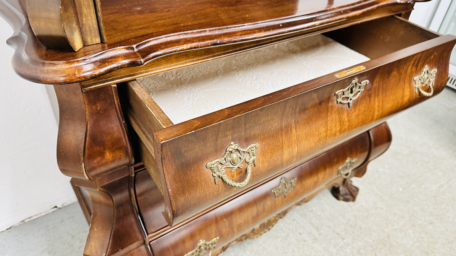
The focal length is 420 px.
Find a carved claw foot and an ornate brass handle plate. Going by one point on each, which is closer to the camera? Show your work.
Carved claw foot: at (345, 191), depth ~ 155.5 cm
Ornate brass handle plate: at (234, 163), depth ~ 80.8 cm
Comparison: 80.8 < 155.5
Answer: ornate brass handle plate
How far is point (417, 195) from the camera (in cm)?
160.6
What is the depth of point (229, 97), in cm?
98.0
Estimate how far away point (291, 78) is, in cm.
106.3
